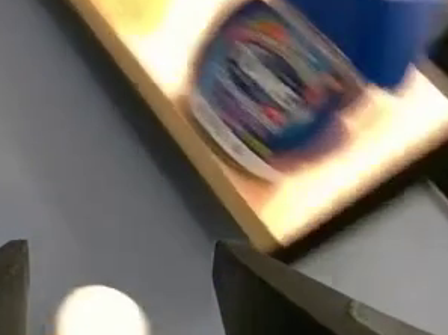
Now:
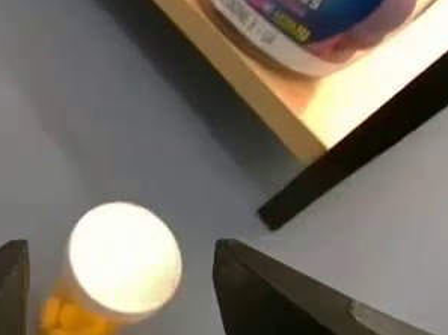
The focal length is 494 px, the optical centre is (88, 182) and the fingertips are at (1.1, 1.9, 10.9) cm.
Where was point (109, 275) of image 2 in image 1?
out of view
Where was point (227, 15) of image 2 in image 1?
[204, 125]
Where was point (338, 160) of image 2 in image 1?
[285, 254]
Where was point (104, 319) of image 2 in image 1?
out of view
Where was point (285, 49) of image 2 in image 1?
[250, 159]
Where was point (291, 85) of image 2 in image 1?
[253, 187]
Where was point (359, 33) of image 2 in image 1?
[307, 154]
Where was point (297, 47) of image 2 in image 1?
[260, 159]
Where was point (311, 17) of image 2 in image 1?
[271, 139]
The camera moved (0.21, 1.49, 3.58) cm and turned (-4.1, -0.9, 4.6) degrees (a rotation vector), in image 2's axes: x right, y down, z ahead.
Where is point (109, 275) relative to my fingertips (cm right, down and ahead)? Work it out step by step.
Match in image 1: out of view, so can't triangulate
Depth by eye ≈ 10.4 cm
Right of the camera = (x - centre x) * depth / focal length = (109 - 88) * 10.4 / 494 = 0.4 cm
Down from the camera = (y - centre y) * depth / focal length = (275 - 182) * 10.4 / 494 = 2.0 cm
Offset = (right, down, depth) - fingertips = (0.4, 2.0, 10.4) - (1.1, 1.9, 10.9) = (-0.7, 0.1, -0.5) cm
Would closing now pinch that exact spot? yes
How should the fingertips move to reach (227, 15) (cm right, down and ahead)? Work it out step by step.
Match in image 1: (204, 125)
Lens distortion: small
Without the rotation = (204, 125) rotated by (4.1, 0.9, -4.6) degrees = (207, 79)
Shift in y = 79 - 15 = 64 px
Pixels from centre = 79 - 182 = -103 px
Depth = (focal length * move down - pixels from centre * move ahead) / shift = (494 * 1.49 - (-103) * 3.58) / 64 = (736.06 - (-368.74)) / 64 = 1104.8 / 64 = 17.3 cm
Right of the camera = (x - centre x) * depth / focal length = (227 - 88) * 17.3 / 494 = 4.9 cm
Down from the camera = (y - centre y) * depth / focal length = (15 - 182) * 17.3 / 494 = -5.8 cm
Offset = (right, down, depth) - fingertips = (4.9, -5.8, 17.3) - (1.1, 1.9, 10.9) = (3.8, -7.7, 6.4) cm
Would closing now pinch that exact spot? no
